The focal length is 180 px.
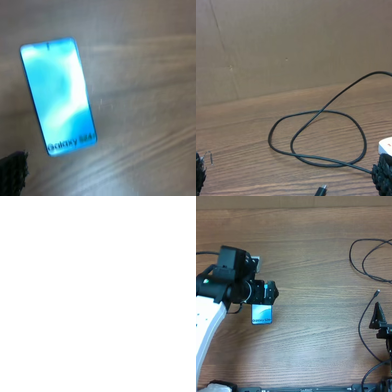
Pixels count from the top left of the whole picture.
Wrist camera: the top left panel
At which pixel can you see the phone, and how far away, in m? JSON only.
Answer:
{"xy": [59, 95], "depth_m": 0.252}

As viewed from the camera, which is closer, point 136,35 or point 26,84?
point 26,84

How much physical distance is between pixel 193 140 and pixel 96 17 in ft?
0.891

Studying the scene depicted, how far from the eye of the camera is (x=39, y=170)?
26.6 cm

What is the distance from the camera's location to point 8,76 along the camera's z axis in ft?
0.810

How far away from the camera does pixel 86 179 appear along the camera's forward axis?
0.281m

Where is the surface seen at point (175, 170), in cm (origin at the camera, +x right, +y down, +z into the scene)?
(14.2, 13.3, 31.2)

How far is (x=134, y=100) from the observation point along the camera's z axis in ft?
0.931

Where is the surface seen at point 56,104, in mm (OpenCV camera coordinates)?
(-57, 10, 252)

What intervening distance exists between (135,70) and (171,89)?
0.239 ft

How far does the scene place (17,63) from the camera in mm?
247

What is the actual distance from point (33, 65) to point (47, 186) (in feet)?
0.584

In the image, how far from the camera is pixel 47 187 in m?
0.270

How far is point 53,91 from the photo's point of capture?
0.822 feet

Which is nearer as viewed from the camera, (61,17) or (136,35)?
(61,17)

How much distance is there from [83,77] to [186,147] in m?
0.225

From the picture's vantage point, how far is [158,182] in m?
0.307

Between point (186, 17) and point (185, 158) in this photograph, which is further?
point (185, 158)
